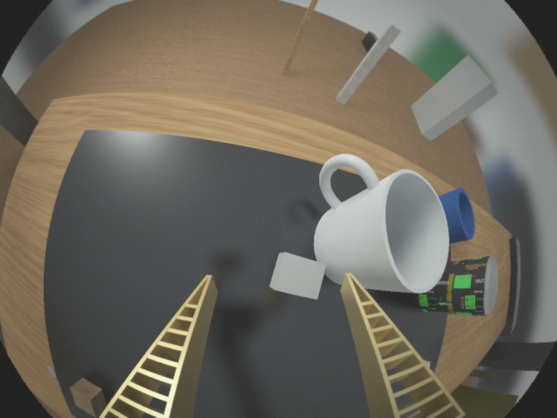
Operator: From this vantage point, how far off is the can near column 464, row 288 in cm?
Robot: roughly 13.0 centimetres
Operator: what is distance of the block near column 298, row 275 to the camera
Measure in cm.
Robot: roughly 14.8 centimetres
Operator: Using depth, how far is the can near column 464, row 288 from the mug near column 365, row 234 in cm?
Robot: roughly 17.5 centimetres
